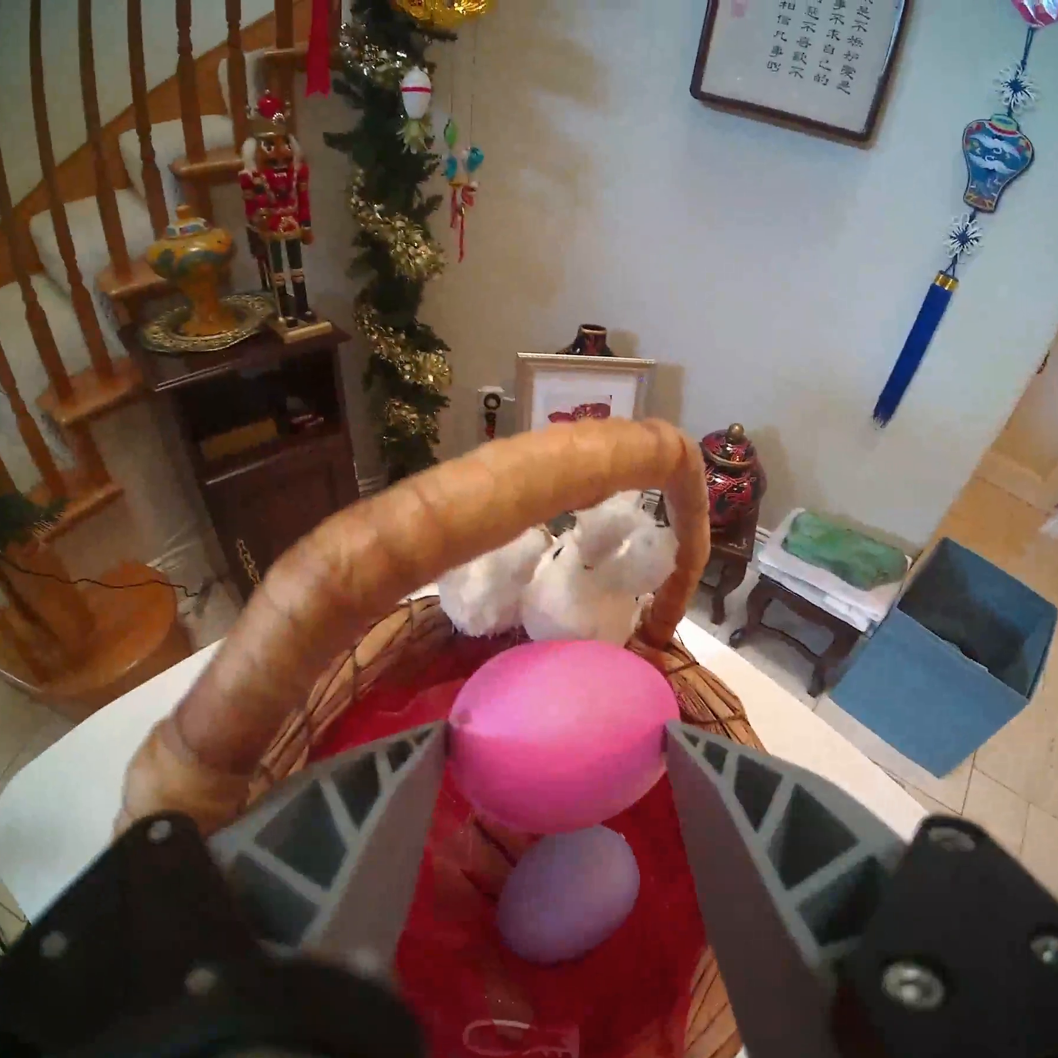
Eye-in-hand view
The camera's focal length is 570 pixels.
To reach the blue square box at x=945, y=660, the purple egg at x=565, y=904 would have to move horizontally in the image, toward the right.
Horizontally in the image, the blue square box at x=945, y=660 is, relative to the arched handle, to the right.
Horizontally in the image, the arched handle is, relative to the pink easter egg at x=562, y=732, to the left.
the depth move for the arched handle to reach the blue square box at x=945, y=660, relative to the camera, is farther
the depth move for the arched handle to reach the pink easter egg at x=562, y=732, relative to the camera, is farther
